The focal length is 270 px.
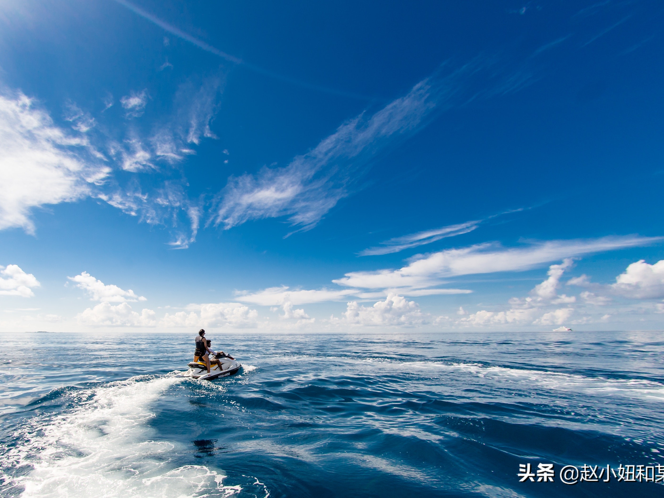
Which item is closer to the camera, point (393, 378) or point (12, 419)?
point (12, 419)

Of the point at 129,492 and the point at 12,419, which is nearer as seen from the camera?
the point at 129,492

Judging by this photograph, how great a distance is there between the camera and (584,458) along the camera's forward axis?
869 centimetres

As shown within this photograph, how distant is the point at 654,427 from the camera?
428 inches

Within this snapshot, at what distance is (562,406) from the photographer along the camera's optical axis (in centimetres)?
1367

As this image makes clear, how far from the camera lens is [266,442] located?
9733 mm

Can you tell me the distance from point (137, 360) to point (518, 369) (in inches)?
1609

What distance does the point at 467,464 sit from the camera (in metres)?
8.27

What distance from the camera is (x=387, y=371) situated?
25.1 meters

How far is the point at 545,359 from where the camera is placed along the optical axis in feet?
106

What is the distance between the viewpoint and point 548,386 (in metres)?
18.2

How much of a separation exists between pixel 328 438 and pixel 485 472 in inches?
206

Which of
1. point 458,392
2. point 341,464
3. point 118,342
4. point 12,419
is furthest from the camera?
point 118,342

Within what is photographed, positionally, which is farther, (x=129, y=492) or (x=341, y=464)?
(x=341, y=464)

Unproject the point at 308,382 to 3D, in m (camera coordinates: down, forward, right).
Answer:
(10.00, 19.66, -1.72)

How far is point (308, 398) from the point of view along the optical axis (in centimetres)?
1596

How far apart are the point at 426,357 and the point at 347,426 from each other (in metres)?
28.1

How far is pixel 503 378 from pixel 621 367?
14512mm

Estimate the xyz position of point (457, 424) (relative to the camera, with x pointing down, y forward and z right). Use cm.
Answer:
(756, 1130, 529)

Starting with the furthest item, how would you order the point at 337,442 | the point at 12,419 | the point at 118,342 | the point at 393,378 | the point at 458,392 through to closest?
1. the point at 118,342
2. the point at 393,378
3. the point at 458,392
4. the point at 12,419
5. the point at 337,442

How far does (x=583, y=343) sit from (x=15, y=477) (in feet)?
280

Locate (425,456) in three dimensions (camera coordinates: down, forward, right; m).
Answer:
(6.90, 8.76, 3.06)

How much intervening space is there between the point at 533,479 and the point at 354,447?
5.34 m
